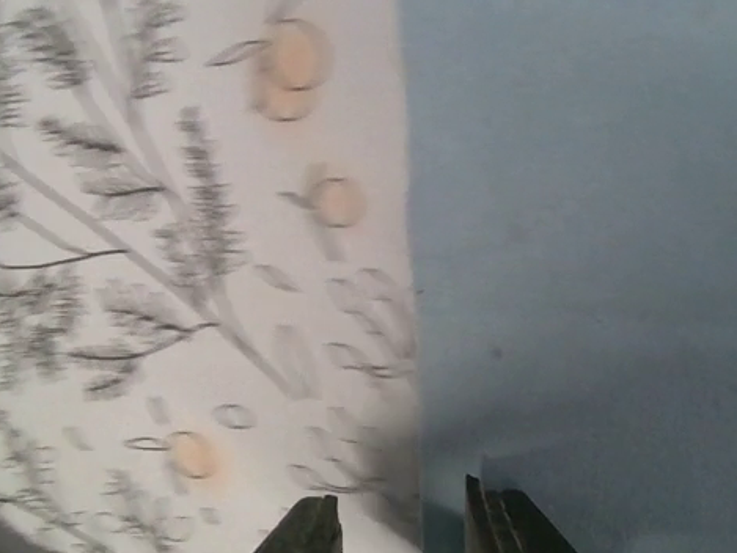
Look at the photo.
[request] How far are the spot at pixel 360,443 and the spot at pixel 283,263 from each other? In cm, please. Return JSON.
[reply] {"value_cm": 3.0}
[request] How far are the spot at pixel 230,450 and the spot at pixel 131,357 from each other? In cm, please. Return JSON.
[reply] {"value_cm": 2.4}
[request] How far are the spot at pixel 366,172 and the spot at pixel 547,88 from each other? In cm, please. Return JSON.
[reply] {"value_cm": 2.6}
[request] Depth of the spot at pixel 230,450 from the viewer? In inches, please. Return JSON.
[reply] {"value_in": 4.5}
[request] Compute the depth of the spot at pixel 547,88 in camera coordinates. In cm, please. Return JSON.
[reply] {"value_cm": 7.8}
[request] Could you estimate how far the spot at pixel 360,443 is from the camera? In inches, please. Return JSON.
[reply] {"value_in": 4.0}
